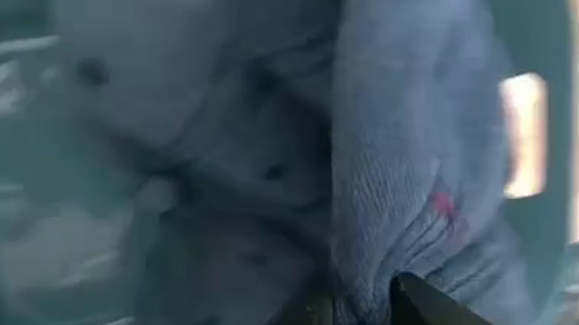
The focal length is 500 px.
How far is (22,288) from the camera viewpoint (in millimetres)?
210

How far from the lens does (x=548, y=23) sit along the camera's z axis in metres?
0.22

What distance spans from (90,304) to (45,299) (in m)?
0.02

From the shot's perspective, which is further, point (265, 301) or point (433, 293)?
point (265, 301)

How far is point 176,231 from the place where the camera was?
0.21 meters

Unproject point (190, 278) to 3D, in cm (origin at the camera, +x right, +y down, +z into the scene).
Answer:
(-4.2, 5.0, 21.2)

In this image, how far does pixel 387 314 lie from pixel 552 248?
191 millimetres

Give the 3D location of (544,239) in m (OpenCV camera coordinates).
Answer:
(0.132, 0.040, 0.250)

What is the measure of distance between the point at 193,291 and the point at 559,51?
198 millimetres

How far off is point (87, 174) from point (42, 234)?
0.103 ft

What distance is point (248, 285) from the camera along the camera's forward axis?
0.20 meters

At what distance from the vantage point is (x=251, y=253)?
0.20 m

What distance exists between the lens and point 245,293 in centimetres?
20.4

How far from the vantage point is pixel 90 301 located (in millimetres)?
217

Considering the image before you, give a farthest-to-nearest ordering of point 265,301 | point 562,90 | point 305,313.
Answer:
point 562,90 > point 265,301 > point 305,313

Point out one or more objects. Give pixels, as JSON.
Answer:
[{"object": "blue denim hat", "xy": [322, 153]}]

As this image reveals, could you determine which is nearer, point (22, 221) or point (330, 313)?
point (330, 313)

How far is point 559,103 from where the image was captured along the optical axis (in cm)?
23.9
